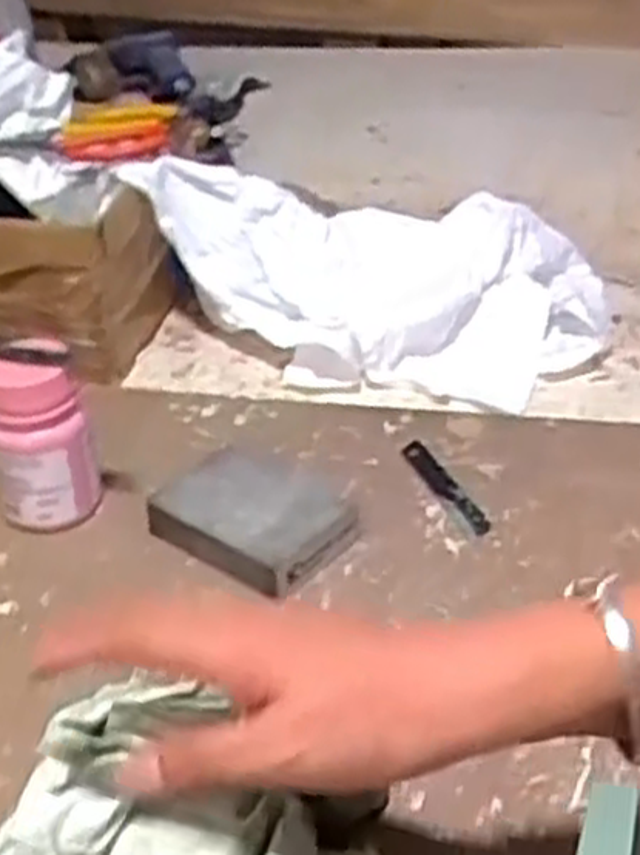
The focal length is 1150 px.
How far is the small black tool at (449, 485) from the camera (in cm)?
69.0
